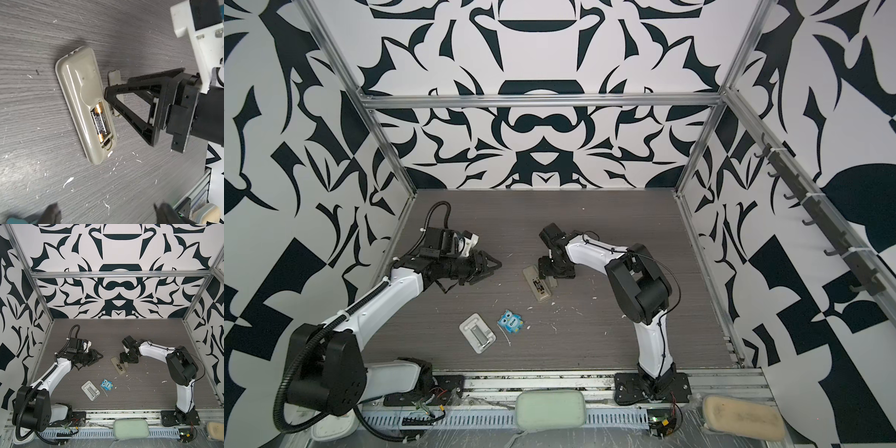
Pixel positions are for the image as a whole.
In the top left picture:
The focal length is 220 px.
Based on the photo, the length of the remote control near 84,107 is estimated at 127 millimeters.
